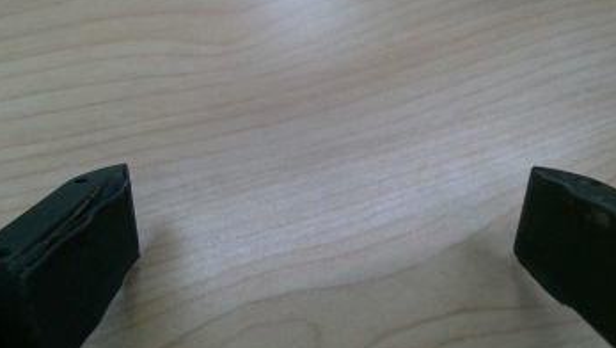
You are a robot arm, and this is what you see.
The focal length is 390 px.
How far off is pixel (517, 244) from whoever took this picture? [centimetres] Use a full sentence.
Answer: The distance from the camera to pixel (517, 244) is 9.6 cm.
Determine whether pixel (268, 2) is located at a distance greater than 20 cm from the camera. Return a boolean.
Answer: false
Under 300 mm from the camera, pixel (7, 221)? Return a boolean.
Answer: true
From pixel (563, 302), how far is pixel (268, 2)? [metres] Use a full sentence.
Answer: The direct distance between pixel (563, 302) and pixel (268, 2) works out to 0.128 m.
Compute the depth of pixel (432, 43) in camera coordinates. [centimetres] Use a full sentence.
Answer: From the viewpoint of this photo, pixel (432, 43) is 13.6 cm away.
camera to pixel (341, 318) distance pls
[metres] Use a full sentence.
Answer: The camera is separated from pixel (341, 318) by 0.096 m.
